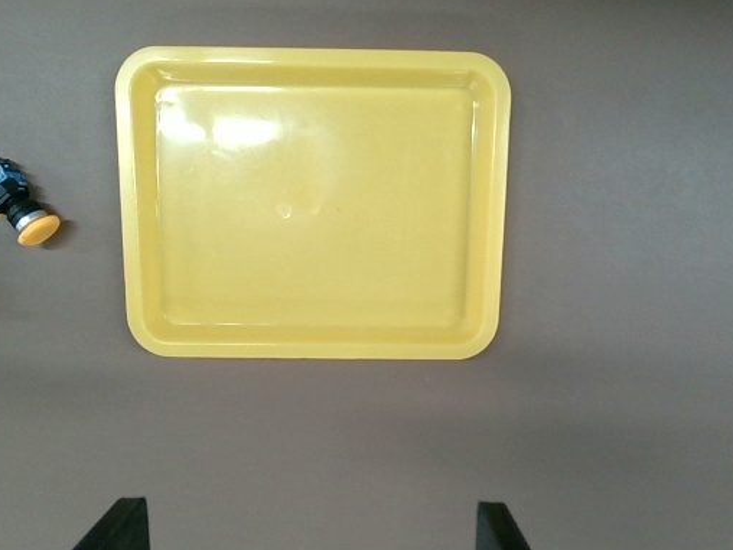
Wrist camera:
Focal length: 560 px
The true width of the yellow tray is thirty-four centimetres.
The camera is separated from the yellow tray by fifty-one centimetres.
